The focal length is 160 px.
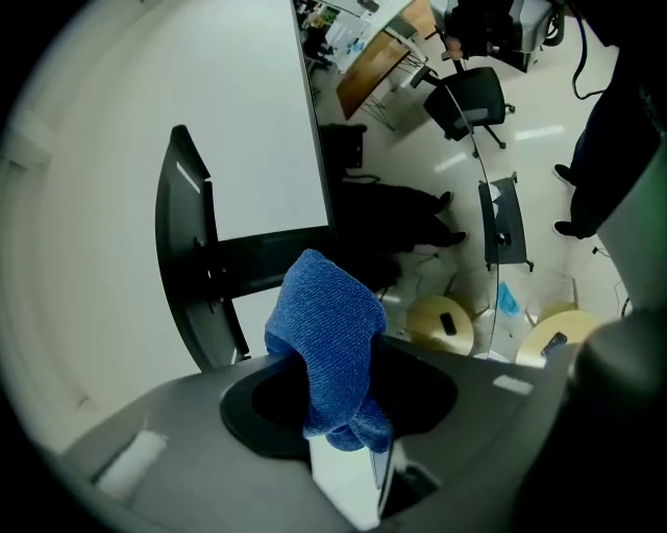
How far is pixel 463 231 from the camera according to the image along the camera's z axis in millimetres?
1214

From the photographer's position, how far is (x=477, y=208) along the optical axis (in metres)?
1.081

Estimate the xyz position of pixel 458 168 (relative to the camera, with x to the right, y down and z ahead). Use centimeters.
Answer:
(115.3, -89.9, 112.6)

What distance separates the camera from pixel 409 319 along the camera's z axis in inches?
45.28

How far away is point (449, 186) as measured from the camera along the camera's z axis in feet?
4.041

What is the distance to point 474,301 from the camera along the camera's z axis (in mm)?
1190

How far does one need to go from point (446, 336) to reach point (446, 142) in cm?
175.9

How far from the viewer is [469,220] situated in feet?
3.789

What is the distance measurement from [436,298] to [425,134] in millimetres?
1660

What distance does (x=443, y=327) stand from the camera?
923 millimetres

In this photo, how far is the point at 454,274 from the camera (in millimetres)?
1321

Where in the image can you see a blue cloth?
[328,332]

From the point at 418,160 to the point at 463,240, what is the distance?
0.961 meters

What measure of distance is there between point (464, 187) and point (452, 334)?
127.5 cm

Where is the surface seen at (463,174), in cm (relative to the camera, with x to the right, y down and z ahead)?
(118.3, -82.7, 110.6)
